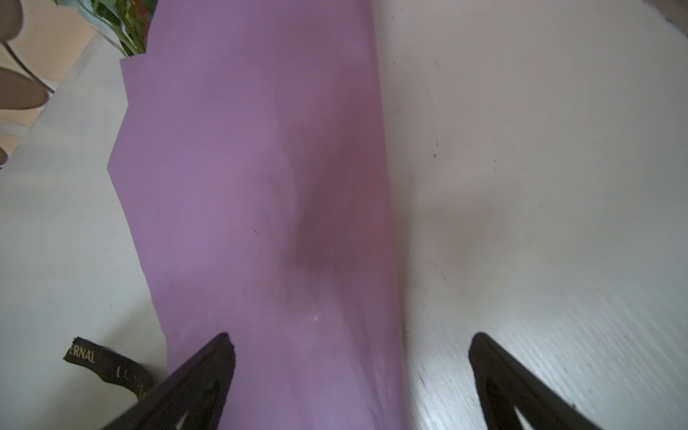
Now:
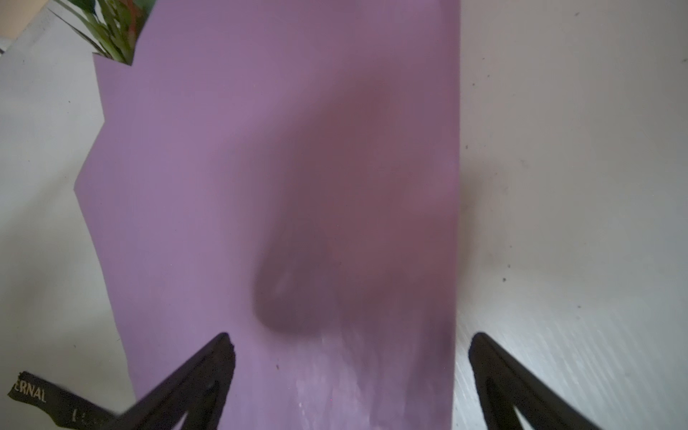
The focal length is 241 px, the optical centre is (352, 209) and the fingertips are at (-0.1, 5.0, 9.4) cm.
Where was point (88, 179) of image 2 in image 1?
[120, 159]
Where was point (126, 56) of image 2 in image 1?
[142, 50]
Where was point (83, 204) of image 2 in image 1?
[117, 184]
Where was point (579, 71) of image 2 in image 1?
out of view
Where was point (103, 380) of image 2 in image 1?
[142, 338]
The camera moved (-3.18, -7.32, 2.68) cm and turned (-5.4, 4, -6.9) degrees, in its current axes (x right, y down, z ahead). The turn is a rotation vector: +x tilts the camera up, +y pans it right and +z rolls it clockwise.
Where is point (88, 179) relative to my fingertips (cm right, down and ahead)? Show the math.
Match in image 1: (120, 159)
Lens distortion: small
With the camera's turn undone = (120, 159) rotated by (5.4, -4, 6.9) degrees = (87, 98)
Disparity in y = 98 - 179 = -81 px
Pixels from centre = 98 - 209 = -111 px
Depth = (focal length * move down - pixels from centre * move ahead) / disparity = (241 * (-7.32) - (-111) * 2.68) / (-81) = (-1764.12 - (-297.48)) / (-81) = -1466.64 / (-81) = 18.1 cm
Right of the camera ~ -19.9 cm
Down from the camera ~ -2.1 cm
Offset = (right, down, depth) - fingertips = (-19.9, -2.1, 18.1) - (-0.1, 5.0, 9.4) = (-19.8, -7.1, 8.7) cm
Between the fingers? no
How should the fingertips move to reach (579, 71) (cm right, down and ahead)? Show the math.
Match in image 1: out of view, so can't triangulate
Depth ~ 11.4 cm
Right of the camera ~ 10.8 cm
Down from the camera ~ -6.1 cm
Offset = (right, down, depth) - fingertips = (10.8, -6.1, 11.4) - (-0.1, 5.0, 9.4) = (10.9, -11.1, 2.0) cm
Between the fingers? no
